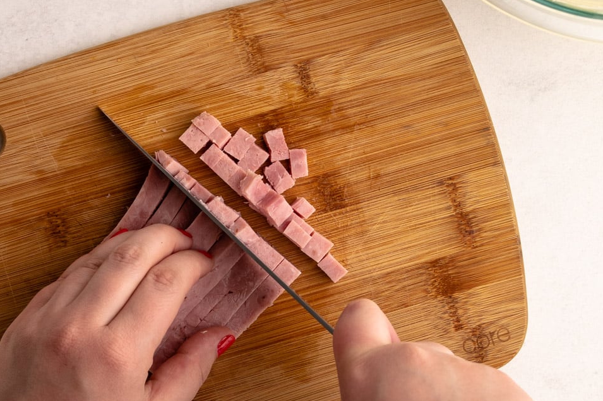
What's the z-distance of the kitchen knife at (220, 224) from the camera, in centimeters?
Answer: 55 cm.
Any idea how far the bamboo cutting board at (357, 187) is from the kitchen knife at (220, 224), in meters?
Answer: 0.08 m.
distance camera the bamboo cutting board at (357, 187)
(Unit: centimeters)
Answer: 57 cm.
